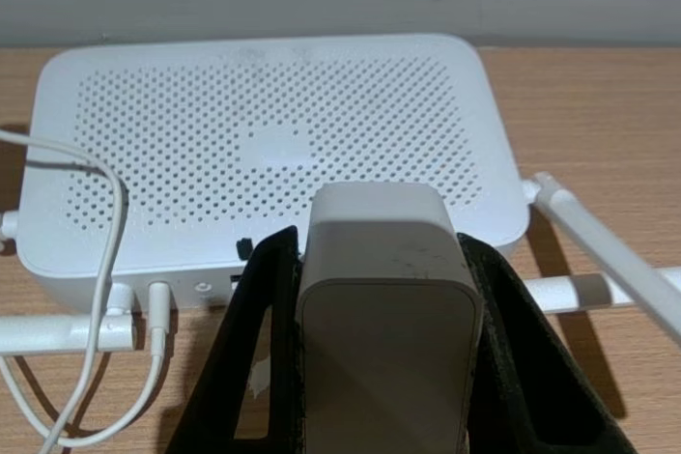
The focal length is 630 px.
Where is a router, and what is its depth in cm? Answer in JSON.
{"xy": [273, 147], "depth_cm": 24.0}
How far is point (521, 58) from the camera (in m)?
0.329
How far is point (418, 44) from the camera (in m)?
0.276
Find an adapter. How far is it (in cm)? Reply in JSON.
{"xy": [387, 358], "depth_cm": 9.3}
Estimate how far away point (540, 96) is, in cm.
31.4
